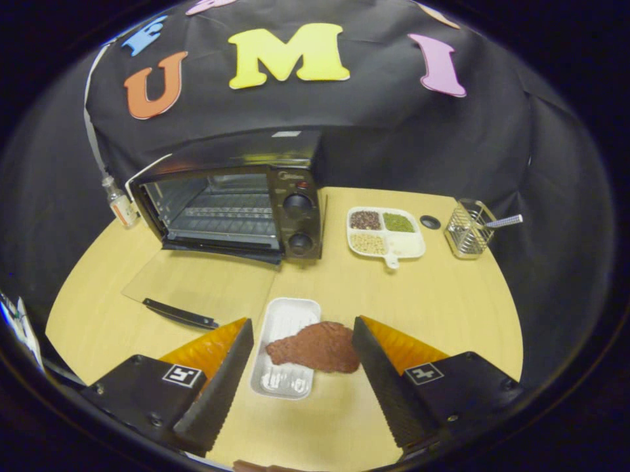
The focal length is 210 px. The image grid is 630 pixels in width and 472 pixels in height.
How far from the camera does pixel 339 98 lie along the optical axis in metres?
0.472

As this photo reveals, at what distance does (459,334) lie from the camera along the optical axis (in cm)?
24.5

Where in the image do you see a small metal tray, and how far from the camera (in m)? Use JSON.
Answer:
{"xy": [279, 380], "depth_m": 0.196}

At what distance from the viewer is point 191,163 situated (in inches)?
11.11

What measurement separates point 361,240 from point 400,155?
1.287ft

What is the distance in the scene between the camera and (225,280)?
1.125 ft

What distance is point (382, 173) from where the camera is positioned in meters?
0.636

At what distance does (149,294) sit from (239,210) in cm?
28.4

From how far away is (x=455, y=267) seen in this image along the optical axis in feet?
1.181

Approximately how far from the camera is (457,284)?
327 mm

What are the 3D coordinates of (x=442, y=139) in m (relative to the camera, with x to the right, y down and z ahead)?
(0.416, -0.358, 0.516)

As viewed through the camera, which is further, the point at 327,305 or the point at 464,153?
the point at 464,153

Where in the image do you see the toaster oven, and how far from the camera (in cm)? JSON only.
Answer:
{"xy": [235, 200], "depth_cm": 46.8}

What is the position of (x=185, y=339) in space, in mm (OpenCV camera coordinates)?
(-200, 185, 244)

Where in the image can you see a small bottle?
(119,202)

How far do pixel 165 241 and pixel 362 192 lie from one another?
0.524 m

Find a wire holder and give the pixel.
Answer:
(467, 229)

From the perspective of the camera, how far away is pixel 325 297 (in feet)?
1.053

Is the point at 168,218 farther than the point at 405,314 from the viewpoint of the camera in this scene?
Yes

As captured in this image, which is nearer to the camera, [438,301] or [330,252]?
[438,301]

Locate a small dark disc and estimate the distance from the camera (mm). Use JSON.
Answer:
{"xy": [429, 221], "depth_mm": 475}

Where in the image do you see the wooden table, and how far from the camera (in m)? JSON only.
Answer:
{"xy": [442, 308], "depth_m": 0.291}

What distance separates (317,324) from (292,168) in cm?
21.9
